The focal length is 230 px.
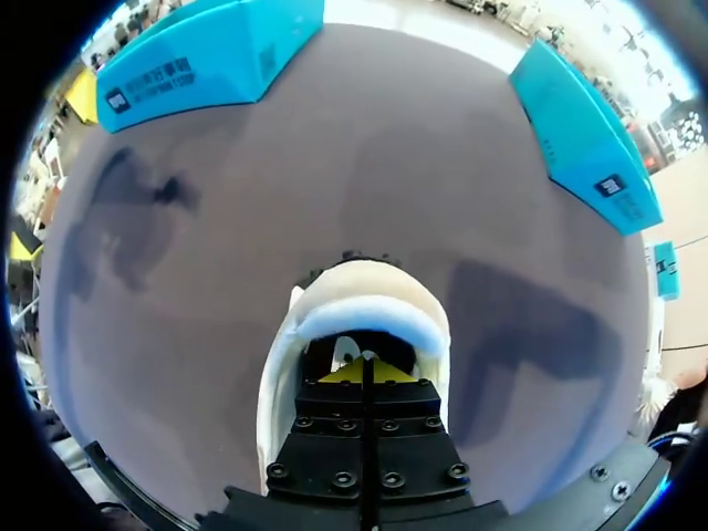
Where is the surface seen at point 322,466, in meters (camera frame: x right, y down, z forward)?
(-0.012, 0.051, 0.044)

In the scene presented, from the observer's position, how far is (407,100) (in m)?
0.23

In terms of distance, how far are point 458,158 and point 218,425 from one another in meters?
0.36

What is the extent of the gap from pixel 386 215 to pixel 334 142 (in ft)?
0.30

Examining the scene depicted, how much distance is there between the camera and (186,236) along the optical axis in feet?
0.54

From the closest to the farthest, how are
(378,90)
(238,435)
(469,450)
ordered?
(238,435) → (469,450) → (378,90)

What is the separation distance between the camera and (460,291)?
19.4cm

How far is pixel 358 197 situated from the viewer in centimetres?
19.4

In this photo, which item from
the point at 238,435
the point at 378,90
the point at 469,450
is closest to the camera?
the point at 238,435

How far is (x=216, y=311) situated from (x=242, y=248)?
0.06m

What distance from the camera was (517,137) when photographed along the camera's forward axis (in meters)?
0.25

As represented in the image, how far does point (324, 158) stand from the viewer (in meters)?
0.20

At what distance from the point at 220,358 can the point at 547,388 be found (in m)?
0.34

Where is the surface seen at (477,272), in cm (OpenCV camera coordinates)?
(9.9, 0.0, 20.0)

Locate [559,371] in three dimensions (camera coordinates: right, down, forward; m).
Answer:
(0.237, 0.124, 0.200)

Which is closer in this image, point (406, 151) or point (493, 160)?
point (406, 151)

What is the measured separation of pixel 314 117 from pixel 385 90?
104mm

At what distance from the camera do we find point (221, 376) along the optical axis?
0.15m

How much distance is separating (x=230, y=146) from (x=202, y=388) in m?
0.23

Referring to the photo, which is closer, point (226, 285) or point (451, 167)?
point (226, 285)

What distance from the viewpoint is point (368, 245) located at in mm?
188

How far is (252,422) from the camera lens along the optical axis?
14.7cm

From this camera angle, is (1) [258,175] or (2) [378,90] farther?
(2) [378,90]
